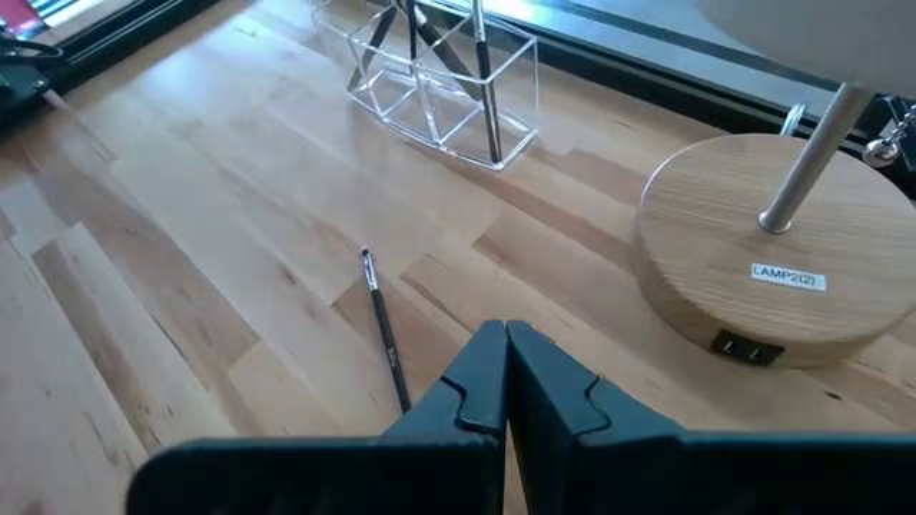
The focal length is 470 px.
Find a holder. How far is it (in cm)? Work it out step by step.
Location: (444, 89)
Edges: (347, 85), (538, 85)
Size in the image = 538 - 347 = 191 px
Real size ≈ 17.8 cm
Distance = focal length · real size / size in the image = 470 · 17.8 / 191 = 43.8 cm
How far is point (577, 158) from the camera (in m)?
0.34
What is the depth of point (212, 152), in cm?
41.7
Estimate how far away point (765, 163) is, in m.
0.27
